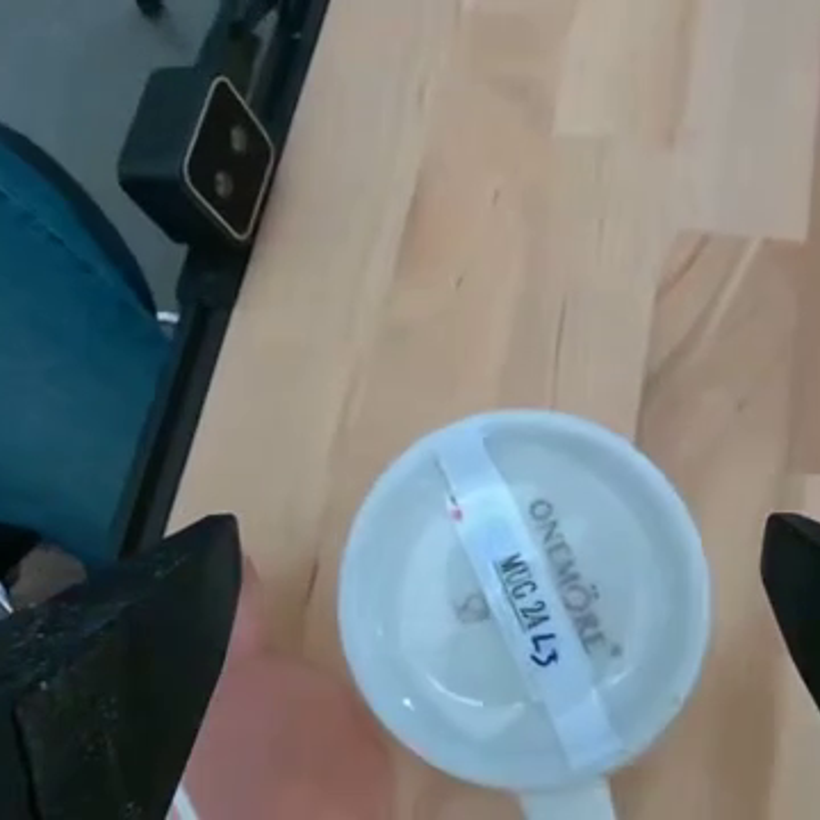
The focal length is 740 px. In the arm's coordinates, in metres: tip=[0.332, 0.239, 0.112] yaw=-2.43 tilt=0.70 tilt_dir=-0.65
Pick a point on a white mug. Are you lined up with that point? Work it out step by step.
White mug: pixel (529, 597)
Where the gripper would land if it went straight down: (522, 556)
Offset right in the picture: about 0.001 m
Offset up in the picture: about -0.007 m
Picture right, in the arm's axes = (cos(yaw), sin(yaw)) = (cos(-2.43), sin(-2.43)) = (-0.757, -0.653)
Picture up, in the arm's axes = (-sin(yaw), cos(yaw)) = (0.653, -0.757)
Move = offset right * picture right + offset up * picture up = 0.001 * (-0.757, -0.653) + (-0.007) * (0.653, -0.757) = (-0.005, 0.005) m
New position = tip + move = (0.332, 0.239) + (-0.005, 0.005) = (0.327, 0.244) m
Distance to move = sqrt((-0.005)^2 + 0.005^2) = 0.007 m
Lined up (within 0.02 m)? 0.007 < 0.02, so yes
